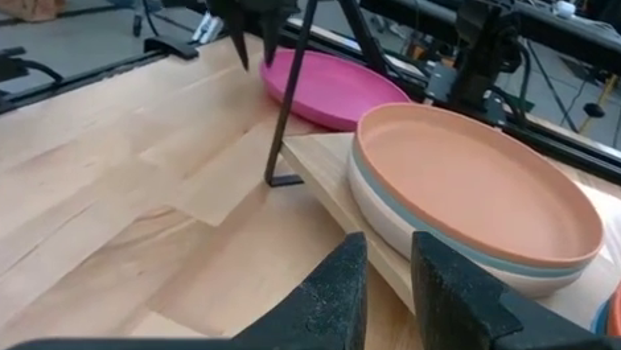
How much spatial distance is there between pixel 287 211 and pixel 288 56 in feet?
1.03

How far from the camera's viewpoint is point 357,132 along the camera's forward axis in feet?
0.95

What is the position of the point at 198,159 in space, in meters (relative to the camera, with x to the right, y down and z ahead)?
(-0.093, -0.013, 0.373)

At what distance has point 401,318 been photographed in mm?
282

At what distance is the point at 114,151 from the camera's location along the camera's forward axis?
1.157ft

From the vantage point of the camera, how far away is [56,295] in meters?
0.24

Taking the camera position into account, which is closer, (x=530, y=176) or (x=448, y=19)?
(x=530, y=176)

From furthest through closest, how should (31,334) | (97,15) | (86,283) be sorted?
(97,15), (86,283), (31,334)

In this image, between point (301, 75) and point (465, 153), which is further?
point (301, 75)

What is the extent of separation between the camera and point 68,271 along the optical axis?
0.26 meters

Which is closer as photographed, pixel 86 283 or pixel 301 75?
pixel 86 283

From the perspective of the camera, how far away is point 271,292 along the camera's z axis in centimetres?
27.5

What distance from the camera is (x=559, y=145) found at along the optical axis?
0.61 metres

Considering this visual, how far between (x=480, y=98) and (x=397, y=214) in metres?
0.44

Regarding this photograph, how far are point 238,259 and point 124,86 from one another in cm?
24.8

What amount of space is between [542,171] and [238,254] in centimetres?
25.2

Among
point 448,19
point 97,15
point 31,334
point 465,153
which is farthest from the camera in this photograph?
point 97,15

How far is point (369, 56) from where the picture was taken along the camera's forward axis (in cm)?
64.5

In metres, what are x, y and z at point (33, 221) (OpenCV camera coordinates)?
(-0.168, 0.028, 0.278)

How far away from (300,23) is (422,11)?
0.46 meters

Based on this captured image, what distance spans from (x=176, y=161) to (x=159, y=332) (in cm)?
15.9

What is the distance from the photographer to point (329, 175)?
1.039 feet

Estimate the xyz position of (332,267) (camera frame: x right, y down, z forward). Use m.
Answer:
(0.004, 0.018, 0.083)
